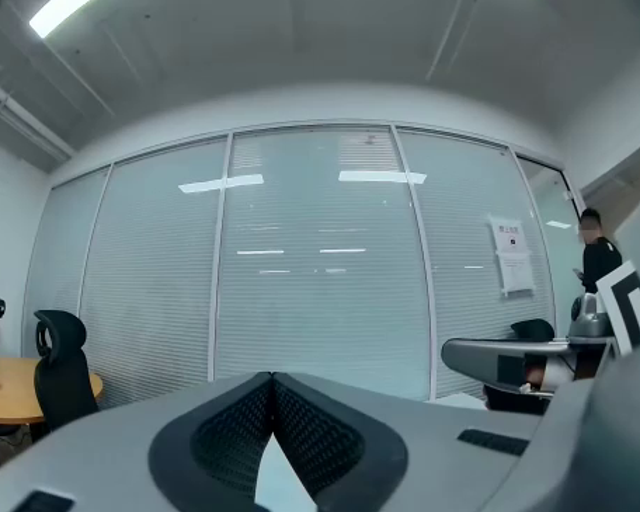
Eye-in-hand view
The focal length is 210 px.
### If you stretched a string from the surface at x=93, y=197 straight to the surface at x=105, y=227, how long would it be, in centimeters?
roughly 45 cm

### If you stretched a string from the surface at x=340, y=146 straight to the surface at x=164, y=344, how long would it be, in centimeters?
roughly 158 cm

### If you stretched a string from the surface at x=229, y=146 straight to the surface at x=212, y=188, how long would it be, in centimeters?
roughly 34 cm

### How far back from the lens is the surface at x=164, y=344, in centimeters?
roughly 89 cm

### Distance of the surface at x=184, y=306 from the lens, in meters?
roughly 0.96 m

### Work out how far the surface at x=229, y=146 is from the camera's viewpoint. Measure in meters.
roughly 1.26 m

